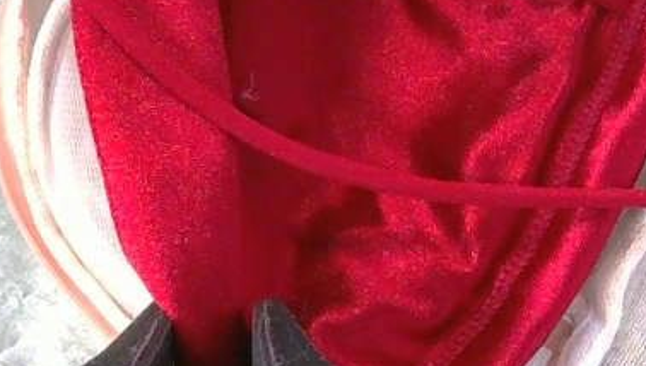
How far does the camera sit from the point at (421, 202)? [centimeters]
about 17 cm
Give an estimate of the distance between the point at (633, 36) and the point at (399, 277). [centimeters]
about 7 cm
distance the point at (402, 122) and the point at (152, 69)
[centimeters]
about 6 cm
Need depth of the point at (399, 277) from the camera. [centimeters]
about 17 cm
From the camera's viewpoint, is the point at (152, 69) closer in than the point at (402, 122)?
yep
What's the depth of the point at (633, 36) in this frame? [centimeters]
about 17 cm
